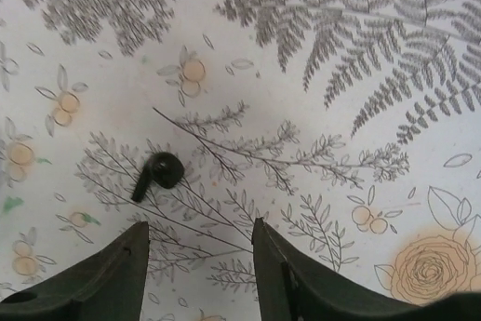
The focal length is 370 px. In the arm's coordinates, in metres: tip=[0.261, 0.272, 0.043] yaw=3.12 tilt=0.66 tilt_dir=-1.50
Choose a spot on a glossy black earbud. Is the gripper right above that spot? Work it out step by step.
Glossy black earbud: at (163, 169)
Spot straight below the gripper: (206, 208)
Gap right in the image ≈ -0.020 m
Gap up in the image ≈ 0.020 m
Image right, in the arm's axes = (cos(yaw), sin(yaw)) = (cos(3.12), sin(3.12)) = (-1.000, 0.022)
Image up, in the arm's axes = (-sin(yaw), cos(yaw)) = (-0.022, -1.000)
Move = gap right * image right + gap up * image up = -0.020 * (-1.000, 0.022) + 0.020 * (-0.022, -1.000) = (0.020, -0.020) m
Goal = tip + move = (0.261, 0.272) + (0.020, -0.020) = (0.281, 0.252) m
Length of the move = sqrt(0.020^2 + (-0.020)^2) = 0.028 m
Lined up (within 0.02 m)? 0.028 >= 0.02, so no
